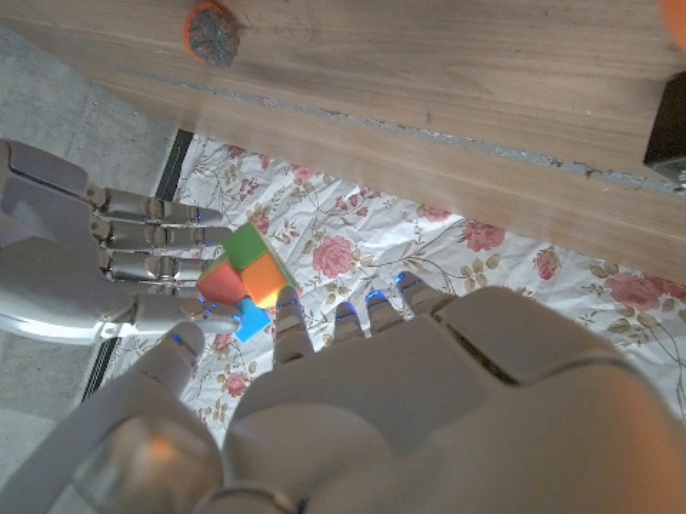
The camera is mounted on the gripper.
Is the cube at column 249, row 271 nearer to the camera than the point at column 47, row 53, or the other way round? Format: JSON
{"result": "cube at column 249, row 271"}
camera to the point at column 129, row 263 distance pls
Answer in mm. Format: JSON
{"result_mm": 212}
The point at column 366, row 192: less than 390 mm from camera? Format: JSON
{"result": false}
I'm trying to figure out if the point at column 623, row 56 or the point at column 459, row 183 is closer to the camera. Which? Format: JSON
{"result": "point at column 623, row 56"}
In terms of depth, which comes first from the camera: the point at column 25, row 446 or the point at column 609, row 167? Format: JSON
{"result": "point at column 609, row 167"}
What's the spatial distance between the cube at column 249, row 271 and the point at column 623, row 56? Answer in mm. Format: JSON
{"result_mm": 226}
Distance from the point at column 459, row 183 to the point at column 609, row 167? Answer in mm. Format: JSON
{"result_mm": 167}
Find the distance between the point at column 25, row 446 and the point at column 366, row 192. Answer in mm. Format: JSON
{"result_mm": 1063}
